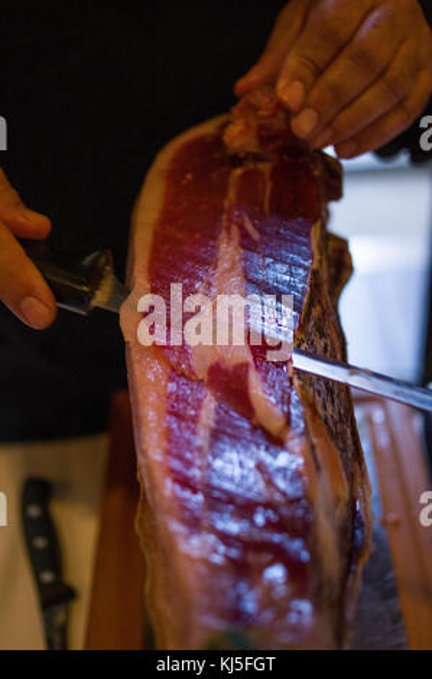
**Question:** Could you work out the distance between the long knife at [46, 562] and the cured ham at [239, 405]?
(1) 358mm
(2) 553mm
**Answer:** (1) 358mm

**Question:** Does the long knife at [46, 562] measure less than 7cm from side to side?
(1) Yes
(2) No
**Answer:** (1) Yes

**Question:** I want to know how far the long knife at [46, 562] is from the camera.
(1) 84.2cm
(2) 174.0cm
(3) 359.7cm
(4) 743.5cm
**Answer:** (1) 84.2cm

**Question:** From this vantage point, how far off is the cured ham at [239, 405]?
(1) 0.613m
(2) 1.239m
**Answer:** (1) 0.613m

